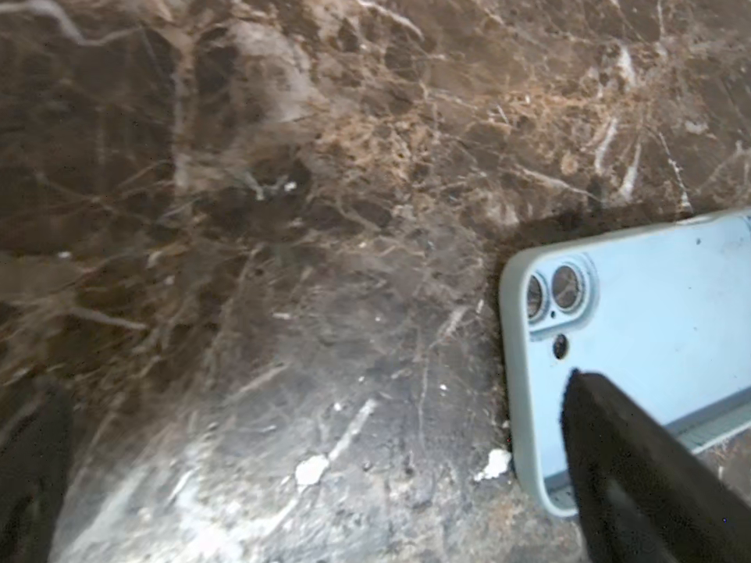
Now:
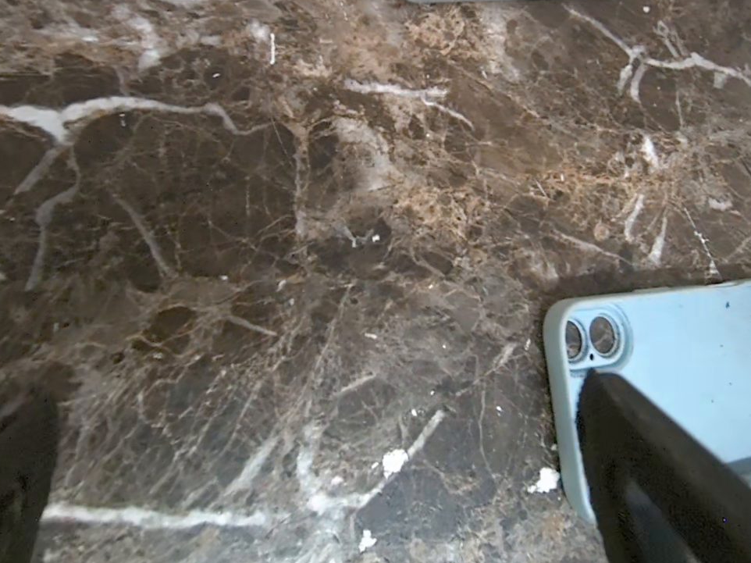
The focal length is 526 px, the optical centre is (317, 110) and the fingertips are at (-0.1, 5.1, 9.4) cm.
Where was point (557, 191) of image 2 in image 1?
[521, 116]
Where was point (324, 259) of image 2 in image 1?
[217, 219]
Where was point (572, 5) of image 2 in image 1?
out of view
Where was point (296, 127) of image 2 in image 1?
[175, 35]
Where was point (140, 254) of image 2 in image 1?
out of view
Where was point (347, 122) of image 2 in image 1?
[251, 29]
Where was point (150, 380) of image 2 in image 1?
out of view
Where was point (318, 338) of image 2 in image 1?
[207, 326]
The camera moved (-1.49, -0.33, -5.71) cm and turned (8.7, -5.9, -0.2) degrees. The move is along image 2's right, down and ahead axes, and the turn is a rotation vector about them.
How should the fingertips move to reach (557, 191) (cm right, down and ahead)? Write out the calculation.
Same point in image 1: (521, 116)
Lens distortion: small
With the camera's turn undone = (521, 116) rotated by (-8.7, 5.9, 0.2) degrees = (589, 200)
Shift in x = 589 − 557 = 32 px
Pixels from centre = 589 − 317 = 272 px
Depth = (focal length × move right − pixels from centre × move ahead) / shift = (526 × (-1.49) − 272 × (-5.71)) / 32 = (-783.74 − (-1553.12)) / 32 = 769.38 / 32 = 24.0 cm
Right of the camera ≈ 10.9 cm
Down from the camera ≈ 3.4 cm
From the fingertips = (right, down, depth) − fingertips = (10.9, 3.4, 24.0) − (-0.1, 5.1, 9.4) = (11.0, -1.7, 14.6) cm
Between the fingers? no
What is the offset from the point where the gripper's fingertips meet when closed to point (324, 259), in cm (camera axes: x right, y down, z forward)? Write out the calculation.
Same point in image 1: (217, 219)
Lens distortion: small
With the camera's turn undone = (217, 219) rotated by (-8.7, 5.9, 0.2) degrees = (269, 303)
Shift in x = 269 − 324 = -55 px
Pixels from centre = 269 − 317 = -48 px
Depth = (focal length × move right − pixels from centre × move ahead) / shift = (526 × (-1.49) − (-48) × (-5.71)) / (-55) = (-783.74 − 274.08) / (-55) = -1057.82 / (-55) = 19.2 cm
Right of the camera ≈ 0.2 cm
Down from the camera ≈ 5.1 cm
From the fingertips = (right, down, depth) − fingertips = (0.2, 5.1, 19.2) − (-0.1, 5.1, 9.4) = (0.3, 0.0, 9.8) cm
Between the fingers? no
